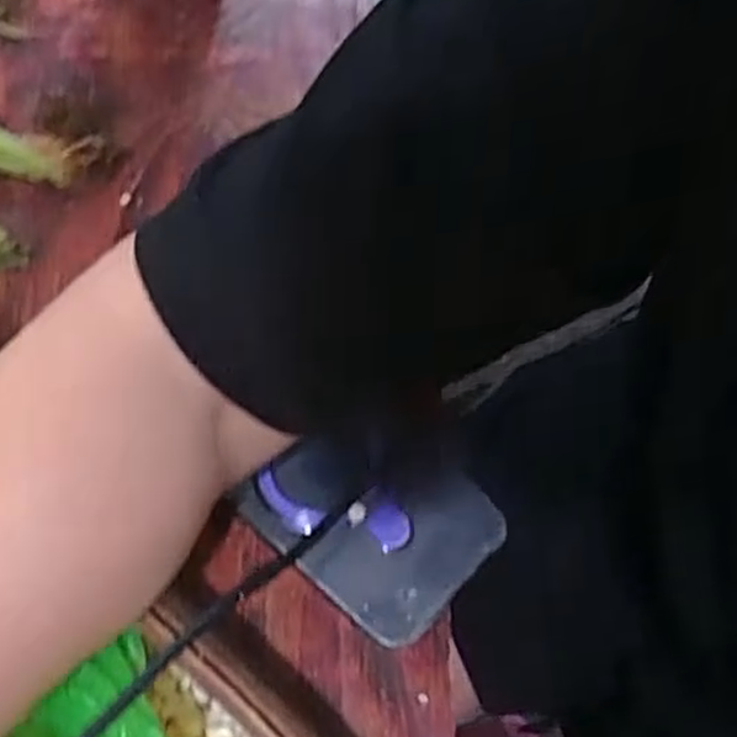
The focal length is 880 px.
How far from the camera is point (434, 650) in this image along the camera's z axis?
0.37m

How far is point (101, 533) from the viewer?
247 millimetres

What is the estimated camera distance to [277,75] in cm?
47.7

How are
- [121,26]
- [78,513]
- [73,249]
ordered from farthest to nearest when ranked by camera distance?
[121,26]
[73,249]
[78,513]

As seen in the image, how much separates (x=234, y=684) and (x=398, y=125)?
0.644ft

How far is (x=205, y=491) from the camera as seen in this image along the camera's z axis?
0.927ft

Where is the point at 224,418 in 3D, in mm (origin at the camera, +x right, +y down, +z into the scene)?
(-47, 17, 285)

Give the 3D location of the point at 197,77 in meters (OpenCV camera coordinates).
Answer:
(-0.088, -0.147, 0.471)

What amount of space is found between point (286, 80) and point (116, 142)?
95 mm

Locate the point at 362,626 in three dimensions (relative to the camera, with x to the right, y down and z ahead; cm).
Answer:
(-0.2, 10.9, 35.8)

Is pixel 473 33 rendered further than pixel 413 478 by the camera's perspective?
No

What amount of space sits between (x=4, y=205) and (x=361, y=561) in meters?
0.24

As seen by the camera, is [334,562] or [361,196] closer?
[361,196]

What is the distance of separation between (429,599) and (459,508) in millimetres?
42

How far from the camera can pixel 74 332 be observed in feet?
0.87

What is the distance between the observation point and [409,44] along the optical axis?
0.28 m

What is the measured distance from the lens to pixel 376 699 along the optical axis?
13.88 inches

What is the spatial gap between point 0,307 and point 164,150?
0.11 m

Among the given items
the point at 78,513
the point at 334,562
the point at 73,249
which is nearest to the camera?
the point at 78,513

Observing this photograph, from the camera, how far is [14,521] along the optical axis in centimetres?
23.4

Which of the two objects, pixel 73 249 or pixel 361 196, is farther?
pixel 73 249

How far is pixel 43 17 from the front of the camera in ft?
1.59

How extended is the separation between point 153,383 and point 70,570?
0.06 metres
